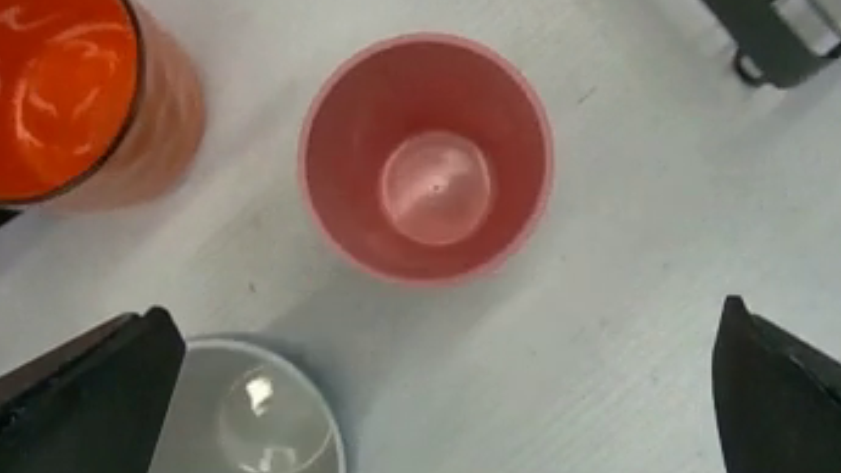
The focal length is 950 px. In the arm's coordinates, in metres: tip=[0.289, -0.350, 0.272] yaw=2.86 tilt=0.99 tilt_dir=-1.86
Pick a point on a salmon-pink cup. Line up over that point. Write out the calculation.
Salmon-pink cup: at (427, 147)
Spot straight below the gripper: (453, 371)
Offset right in the picture ~ -0.011 m
Offset up in the picture ~ 0.091 m
Picture right, in the arm's axes = (cos(yaw), sin(yaw)) = (cos(2.86), sin(2.86)) = (-0.961, 0.278)
Picture up, in the arm's axes = (-sin(yaw), cos(yaw)) = (-0.278, -0.961)
Move = offset right * picture right + offset up * picture up = -0.011 * (-0.961, 0.278) + 0.091 * (-0.278, -0.961) = (-0.015, -0.091) m
Target = tip + move = (0.289, -0.350) + (-0.015, -0.091) = (0.274, -0.441) m
Distance to move = sqrt((-0.015)**2 + (-0.091)**2) = 0.092 m
Lined up already (within 0.02 m)? 0.092 >= 0.02, so no
